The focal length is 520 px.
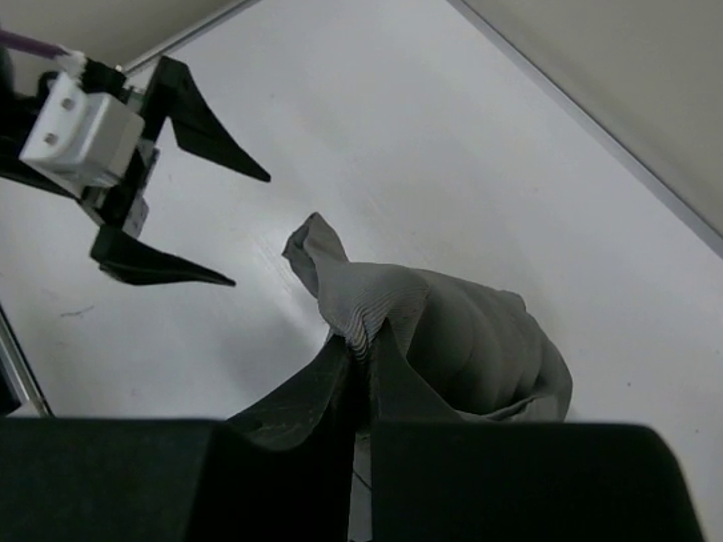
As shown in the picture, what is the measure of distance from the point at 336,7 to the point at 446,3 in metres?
0.158

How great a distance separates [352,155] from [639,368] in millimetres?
413

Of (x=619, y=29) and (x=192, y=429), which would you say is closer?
(x=192, y=429)

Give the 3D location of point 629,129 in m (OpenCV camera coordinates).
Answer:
(0.324, -0.171, 0.609)

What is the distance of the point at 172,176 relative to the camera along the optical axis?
2.221ft

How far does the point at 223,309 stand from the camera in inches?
24.00

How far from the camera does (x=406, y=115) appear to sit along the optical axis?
0.669m

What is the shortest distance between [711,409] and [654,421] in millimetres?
60

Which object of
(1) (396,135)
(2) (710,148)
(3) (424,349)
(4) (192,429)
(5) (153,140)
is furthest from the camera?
(1) (396,135)

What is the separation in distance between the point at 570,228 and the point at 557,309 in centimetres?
10.0

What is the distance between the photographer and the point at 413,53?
700 millimetres

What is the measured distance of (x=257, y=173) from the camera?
0.423 metres

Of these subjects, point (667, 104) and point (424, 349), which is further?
point (667, 104)

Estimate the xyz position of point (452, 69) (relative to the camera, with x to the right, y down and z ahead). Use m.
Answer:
(0.121, -0.268, 0.685)

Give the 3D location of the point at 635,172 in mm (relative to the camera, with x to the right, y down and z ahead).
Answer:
(331, -119, 608)

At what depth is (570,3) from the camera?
1.854ft

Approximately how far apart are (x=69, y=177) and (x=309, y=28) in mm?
550

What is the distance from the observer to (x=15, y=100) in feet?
1.008

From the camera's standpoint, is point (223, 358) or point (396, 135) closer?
point (223, 358)

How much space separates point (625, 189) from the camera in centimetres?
60.3

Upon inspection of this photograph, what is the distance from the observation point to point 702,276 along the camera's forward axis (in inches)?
22.02

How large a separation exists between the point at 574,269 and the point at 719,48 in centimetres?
25.3

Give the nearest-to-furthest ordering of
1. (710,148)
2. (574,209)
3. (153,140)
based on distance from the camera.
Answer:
1. (153,140)
2. (710,148)
3. (574,209)
